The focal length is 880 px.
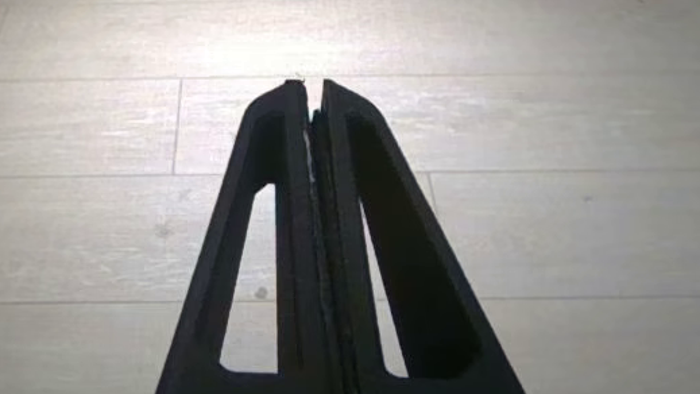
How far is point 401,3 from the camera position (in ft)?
4.470

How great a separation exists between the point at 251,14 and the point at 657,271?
0.676 m

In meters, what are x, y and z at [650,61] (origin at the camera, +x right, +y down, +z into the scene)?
(0.421, -0.195, 1.296)

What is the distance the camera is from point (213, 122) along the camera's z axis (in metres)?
1.138

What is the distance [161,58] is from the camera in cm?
123.2

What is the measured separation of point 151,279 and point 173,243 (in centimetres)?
5.4

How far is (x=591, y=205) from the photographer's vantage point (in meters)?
1.079

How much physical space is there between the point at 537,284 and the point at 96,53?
0.684 m

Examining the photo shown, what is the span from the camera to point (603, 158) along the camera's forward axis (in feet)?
3.751

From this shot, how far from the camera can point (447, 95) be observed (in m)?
1.211

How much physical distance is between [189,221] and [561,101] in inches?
21.10

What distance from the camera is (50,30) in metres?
1.263

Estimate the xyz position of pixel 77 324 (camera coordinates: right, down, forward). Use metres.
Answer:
(-0.287, 0.134, 0.904)

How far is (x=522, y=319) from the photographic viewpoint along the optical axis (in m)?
0.954

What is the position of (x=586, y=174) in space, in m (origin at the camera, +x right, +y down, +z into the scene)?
(0.284, -0.030, 1.117)

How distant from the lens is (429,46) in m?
1.292
